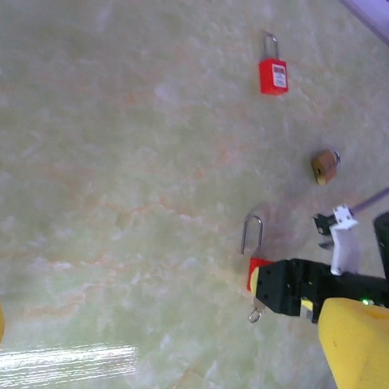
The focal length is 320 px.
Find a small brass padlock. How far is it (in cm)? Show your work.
Position in the image: (324, 166)
Endpoints: (325, 150), (325, 184)
Size in the image = 184 - 150 = 34 px
Physical size ≈ 5.6 cm
Distance from the camera = focal length * physical size / size in the image = 320 * 5.6 / 34 = 52.7 cm
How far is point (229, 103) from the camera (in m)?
0.430
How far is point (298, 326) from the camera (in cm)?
49.7
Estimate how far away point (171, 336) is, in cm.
36.9
